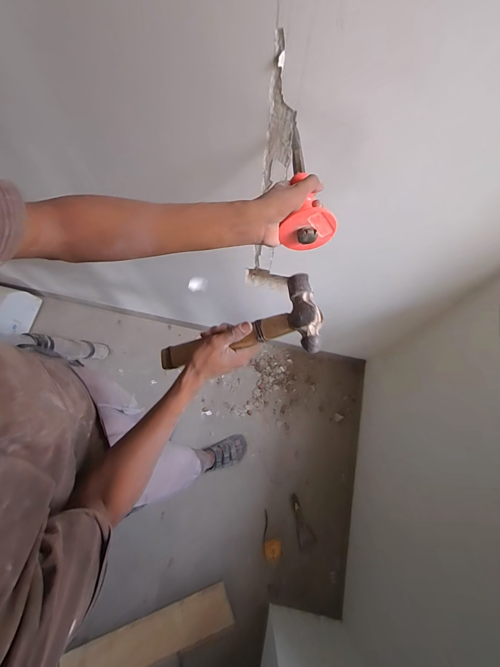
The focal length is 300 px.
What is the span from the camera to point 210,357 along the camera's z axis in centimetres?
45.1

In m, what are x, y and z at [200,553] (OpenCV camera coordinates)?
(-0.207, 0.928, 1.270)

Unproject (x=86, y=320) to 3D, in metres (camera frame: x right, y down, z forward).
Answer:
(-0.857, -0.070, 1.576)

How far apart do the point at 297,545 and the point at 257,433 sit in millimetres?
461

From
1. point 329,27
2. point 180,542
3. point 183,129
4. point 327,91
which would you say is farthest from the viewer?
point 180,542

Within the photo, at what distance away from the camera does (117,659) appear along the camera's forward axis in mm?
1119

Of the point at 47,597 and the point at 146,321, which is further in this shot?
the point at 146,321

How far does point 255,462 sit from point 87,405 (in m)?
1.01

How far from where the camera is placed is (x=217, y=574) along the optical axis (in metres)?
1.22

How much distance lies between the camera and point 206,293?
113.7 cm

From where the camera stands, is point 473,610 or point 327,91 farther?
point 473,610

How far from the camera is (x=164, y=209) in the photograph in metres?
0.37

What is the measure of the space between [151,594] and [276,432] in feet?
2.66

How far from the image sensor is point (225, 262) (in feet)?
3.54

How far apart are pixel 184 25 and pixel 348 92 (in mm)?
241

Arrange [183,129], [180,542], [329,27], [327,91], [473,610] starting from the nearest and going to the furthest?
1. [329,27]
2. [327,91]
3. [183,129]
4. [473,610]
5. [180,542]

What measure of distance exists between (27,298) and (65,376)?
46.71 inches

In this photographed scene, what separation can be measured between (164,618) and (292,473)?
733 mm

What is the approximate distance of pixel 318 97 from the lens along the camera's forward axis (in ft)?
1.47

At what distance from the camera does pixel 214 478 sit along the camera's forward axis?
4.638ft

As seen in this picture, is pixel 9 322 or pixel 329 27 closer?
pixel 329 27

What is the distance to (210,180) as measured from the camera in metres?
0.57

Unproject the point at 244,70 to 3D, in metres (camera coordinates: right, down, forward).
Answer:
(-0.008, -0.368, 0.421)
